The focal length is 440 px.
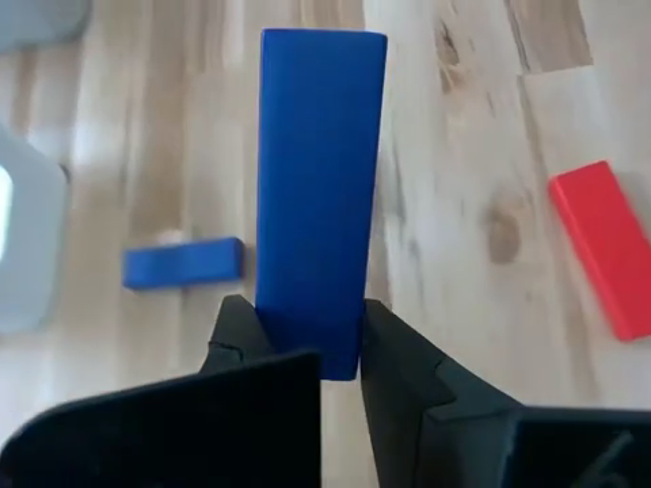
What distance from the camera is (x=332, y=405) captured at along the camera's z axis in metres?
0.243

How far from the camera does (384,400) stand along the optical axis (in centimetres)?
7.8

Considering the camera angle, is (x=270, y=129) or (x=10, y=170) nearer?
(x=270, y=129)

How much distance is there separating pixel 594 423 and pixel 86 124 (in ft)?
1.217

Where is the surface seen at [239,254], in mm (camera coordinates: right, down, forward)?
(-52, 6, 266)

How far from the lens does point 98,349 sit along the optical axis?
0.915ft

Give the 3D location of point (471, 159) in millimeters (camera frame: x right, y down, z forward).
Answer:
(87, -51, 264)

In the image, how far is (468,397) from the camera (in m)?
0.062

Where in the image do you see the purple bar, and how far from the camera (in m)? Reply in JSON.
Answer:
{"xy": [313, 271], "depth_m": 0.091}

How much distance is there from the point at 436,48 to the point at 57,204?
27.8 cm

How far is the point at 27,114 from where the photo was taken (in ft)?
1.119

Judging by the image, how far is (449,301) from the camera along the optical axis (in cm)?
24.6

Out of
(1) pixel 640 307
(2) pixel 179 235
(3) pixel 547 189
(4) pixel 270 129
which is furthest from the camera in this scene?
(2) pixel 179 235

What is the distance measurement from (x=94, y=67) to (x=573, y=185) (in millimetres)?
347

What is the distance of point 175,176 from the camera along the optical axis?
0.301m

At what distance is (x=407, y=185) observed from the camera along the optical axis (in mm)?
267

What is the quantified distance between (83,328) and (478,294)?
0.816ft

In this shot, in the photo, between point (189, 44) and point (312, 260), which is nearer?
point (312, 260)
